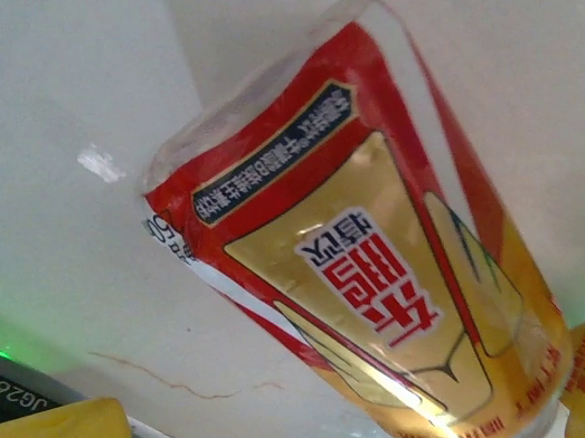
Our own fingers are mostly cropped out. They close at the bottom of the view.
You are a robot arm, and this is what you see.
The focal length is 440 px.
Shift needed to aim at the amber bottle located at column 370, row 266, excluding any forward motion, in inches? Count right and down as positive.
(0.2, -1.4)
